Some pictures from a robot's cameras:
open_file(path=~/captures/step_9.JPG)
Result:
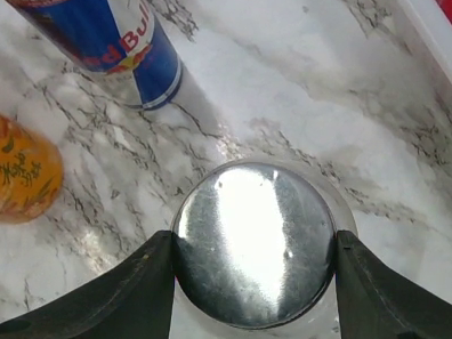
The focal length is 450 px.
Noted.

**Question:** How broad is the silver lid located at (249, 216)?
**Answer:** 4.7 cm

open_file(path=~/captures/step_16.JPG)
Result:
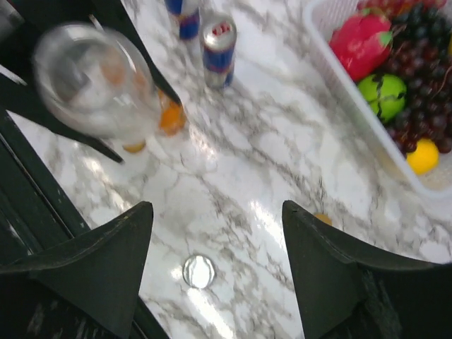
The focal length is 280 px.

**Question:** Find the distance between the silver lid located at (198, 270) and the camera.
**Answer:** 45.8 cm

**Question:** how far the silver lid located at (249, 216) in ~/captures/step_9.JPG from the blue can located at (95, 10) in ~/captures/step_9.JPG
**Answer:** 12.4 cm

